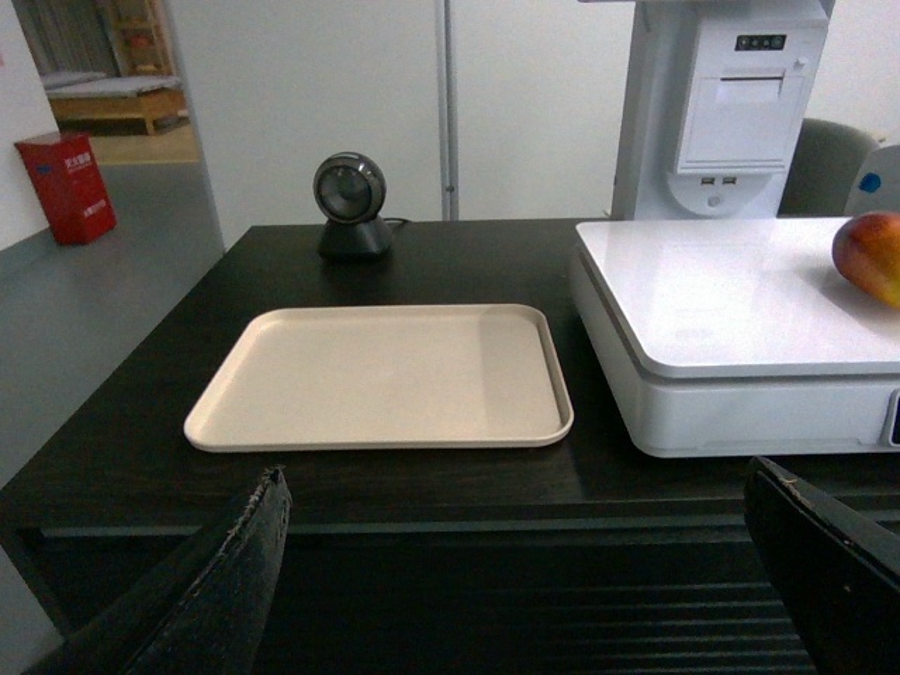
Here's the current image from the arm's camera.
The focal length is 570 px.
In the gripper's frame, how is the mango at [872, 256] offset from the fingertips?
0.289m right / 0.079m down / 0.306m forward.
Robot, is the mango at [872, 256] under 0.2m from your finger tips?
No.
